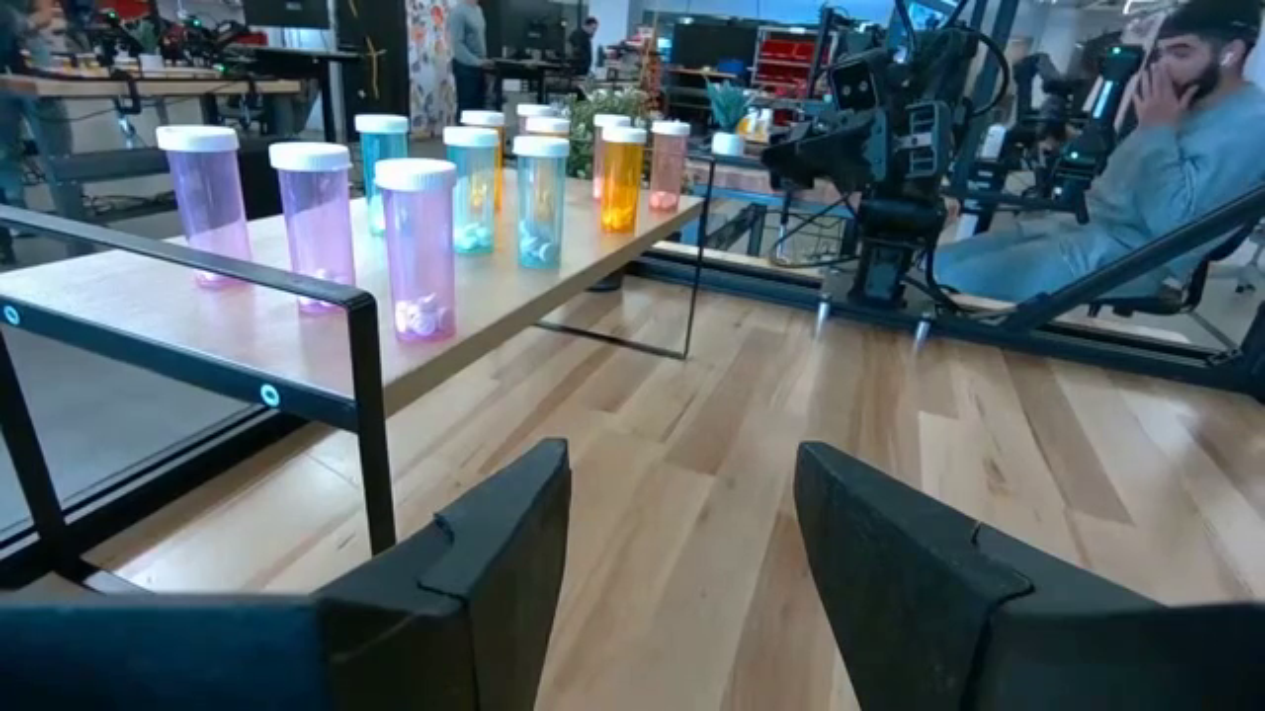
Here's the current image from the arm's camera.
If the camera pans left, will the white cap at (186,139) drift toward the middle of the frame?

Yes.

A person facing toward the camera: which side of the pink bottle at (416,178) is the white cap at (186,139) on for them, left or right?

Right.

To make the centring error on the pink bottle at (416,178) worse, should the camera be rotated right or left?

Right.

